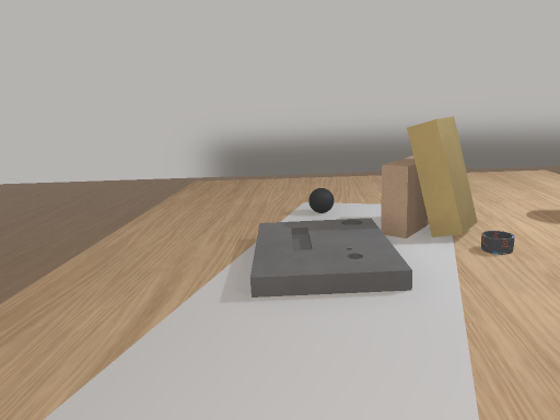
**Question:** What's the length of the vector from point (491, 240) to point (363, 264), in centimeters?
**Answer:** About 18.0 cm

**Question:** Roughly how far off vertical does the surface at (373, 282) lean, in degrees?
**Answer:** About 0 deg

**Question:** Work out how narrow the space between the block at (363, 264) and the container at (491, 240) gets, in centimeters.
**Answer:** About 11.6 cm

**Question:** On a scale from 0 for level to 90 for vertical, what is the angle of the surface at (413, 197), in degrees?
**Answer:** About 90 deg

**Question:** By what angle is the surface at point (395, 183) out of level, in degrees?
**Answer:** About 90 deg

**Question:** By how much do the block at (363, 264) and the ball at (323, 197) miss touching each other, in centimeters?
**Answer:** About 10.2 cm

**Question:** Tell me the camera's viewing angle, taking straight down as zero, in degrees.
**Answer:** About 76 deg

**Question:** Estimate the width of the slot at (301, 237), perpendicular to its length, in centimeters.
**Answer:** About 2.2 cm

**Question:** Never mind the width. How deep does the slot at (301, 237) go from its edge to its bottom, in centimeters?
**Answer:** About 1.0 cm

